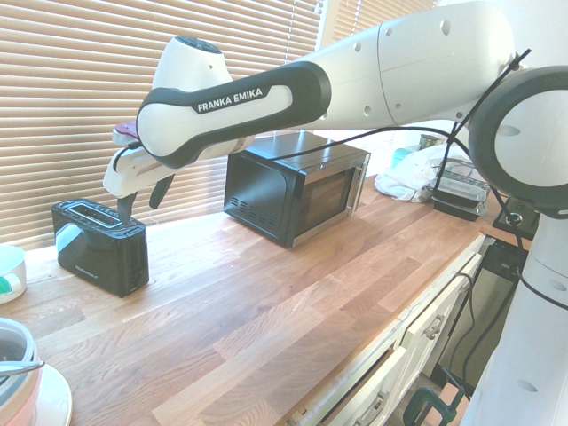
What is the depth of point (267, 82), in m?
0.364
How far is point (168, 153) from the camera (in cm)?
43.2
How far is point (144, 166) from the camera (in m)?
0.571
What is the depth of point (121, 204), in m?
0.626
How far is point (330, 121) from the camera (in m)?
0.379
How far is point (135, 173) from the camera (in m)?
0.556
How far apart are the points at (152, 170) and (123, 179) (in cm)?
6.4
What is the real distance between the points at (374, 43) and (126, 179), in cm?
40.2
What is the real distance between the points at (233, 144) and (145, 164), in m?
0.163
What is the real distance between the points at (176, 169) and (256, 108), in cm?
34.7
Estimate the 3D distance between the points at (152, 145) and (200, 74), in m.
0.138
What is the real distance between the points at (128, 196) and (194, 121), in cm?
26.6
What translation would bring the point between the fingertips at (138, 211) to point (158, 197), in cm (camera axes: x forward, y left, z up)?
1.9, -3.2, 2.9
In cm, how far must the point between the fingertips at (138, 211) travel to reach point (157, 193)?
5.0
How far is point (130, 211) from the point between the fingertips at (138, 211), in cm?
5.8
